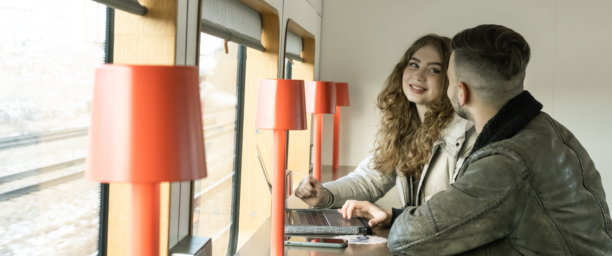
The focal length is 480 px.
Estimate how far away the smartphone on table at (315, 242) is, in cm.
160.4
